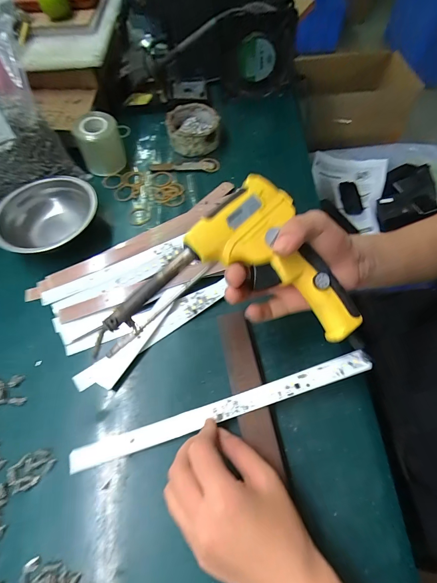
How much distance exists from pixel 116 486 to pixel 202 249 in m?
0.22

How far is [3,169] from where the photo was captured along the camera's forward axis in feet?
1.34

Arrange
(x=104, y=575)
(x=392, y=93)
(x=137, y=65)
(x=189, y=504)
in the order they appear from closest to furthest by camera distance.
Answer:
(x=189, y=504) < (x=104, y=575) < (x=137, y=65) < (x=392, y=93)

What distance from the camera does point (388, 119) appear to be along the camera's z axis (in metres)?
1.21

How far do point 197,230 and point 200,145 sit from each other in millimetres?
297

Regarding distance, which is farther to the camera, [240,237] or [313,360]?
[313,360]

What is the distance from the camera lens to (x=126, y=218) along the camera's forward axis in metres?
0.43

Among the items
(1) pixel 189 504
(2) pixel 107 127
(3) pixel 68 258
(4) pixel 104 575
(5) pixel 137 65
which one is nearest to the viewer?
(1) pixel 189 504

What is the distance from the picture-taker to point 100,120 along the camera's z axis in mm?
450

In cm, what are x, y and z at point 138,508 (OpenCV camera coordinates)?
(-6.9, 18.6, 25.9)

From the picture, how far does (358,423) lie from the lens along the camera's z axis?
10.96 inches

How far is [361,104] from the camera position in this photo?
3.687ft

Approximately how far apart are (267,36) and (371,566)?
64.9 centimetres

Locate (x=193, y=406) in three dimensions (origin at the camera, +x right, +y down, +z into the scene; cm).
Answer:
(-2.4, 10.9, 28.9)

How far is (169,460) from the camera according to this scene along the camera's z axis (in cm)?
27.2

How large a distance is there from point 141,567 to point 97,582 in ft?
0.12

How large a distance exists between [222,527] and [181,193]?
395mm

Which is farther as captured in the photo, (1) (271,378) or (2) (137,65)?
(2) (137,65)

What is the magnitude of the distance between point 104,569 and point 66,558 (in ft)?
0.11

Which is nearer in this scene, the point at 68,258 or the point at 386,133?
the point at 68,258

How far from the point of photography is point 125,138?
53.5 centimetres

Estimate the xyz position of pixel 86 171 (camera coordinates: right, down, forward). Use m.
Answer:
(-0.207, -0.189, 0.484)

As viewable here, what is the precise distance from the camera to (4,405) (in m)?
0.30
